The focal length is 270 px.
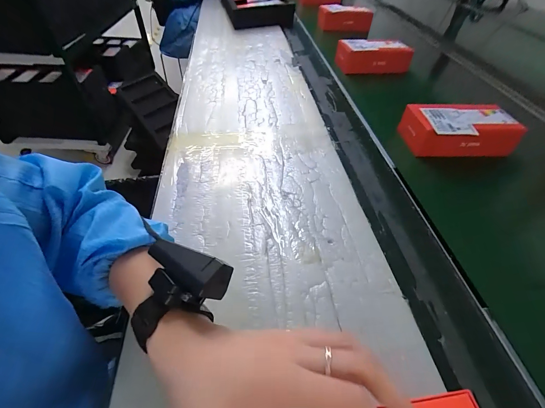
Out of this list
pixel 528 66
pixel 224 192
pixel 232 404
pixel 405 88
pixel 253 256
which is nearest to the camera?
pixel 232 404

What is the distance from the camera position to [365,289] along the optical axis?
32.0cm

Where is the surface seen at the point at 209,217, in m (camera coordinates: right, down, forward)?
(-0.092, 0.020, 0.395)

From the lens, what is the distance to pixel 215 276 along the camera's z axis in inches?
8.30

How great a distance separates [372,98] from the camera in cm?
87.2

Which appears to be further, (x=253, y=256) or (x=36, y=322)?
(x=253, y=256)

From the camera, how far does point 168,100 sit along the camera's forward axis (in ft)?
4.271

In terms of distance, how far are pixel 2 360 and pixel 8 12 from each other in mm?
1510

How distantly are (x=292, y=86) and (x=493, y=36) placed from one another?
1.315 metres

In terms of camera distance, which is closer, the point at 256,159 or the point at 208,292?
the point at 208,292

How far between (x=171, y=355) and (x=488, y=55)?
6.169 feet

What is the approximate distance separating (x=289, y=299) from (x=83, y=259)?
0.689 feet

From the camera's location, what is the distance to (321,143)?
510 millimetres

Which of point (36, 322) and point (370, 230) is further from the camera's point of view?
point (370, 230)

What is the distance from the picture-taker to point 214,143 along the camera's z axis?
20.33 inches

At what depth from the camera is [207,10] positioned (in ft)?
4.279

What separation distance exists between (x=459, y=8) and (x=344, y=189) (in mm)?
1376

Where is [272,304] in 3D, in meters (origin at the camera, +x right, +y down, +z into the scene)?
(0.000, 0.113, 0.306)

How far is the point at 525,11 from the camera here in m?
1.228

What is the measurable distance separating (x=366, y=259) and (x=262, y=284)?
0.135m

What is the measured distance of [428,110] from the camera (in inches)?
19.66

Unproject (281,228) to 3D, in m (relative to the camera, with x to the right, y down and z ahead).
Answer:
(0.013, 0.035, 0.377)

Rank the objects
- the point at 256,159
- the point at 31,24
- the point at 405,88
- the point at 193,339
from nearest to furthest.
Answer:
the point at 193,339 → the point at 256,159 → the point at 405,88 → the point at 31,24
